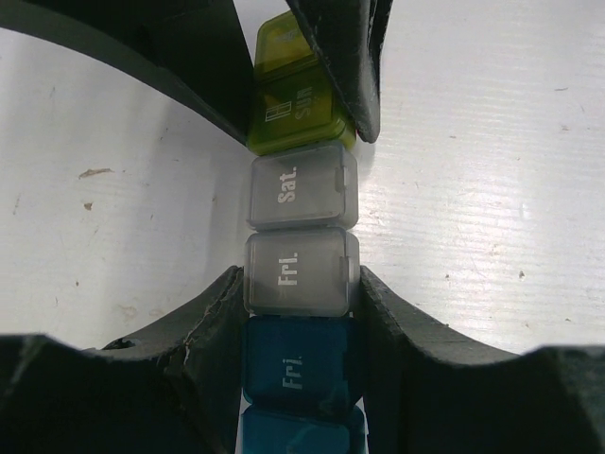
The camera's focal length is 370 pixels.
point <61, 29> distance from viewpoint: 8 centimeters
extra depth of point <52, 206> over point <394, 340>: 9 centimeters
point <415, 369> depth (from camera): 7 centimeters
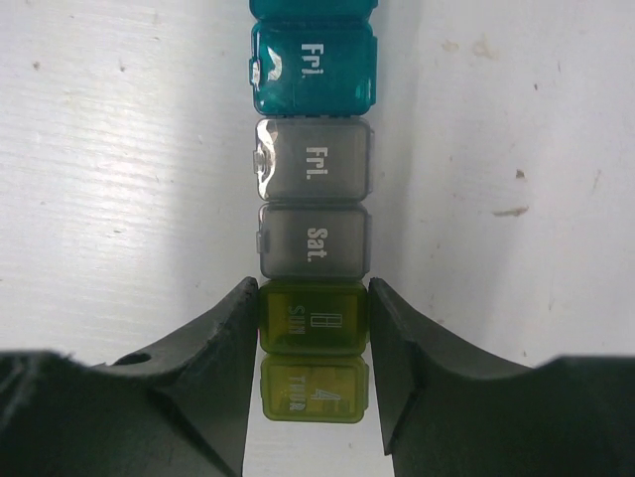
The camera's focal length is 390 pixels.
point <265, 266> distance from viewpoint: 14 centimeters
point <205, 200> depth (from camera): 15 centimeters
